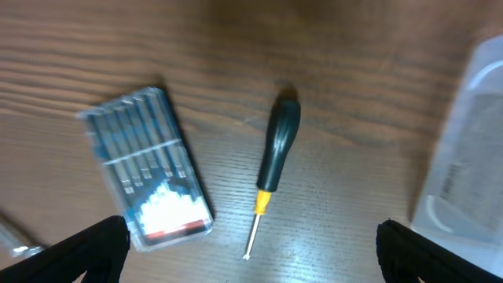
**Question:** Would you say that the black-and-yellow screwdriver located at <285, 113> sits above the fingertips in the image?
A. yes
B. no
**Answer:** A.

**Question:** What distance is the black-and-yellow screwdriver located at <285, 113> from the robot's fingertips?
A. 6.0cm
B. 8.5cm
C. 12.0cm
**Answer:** C.

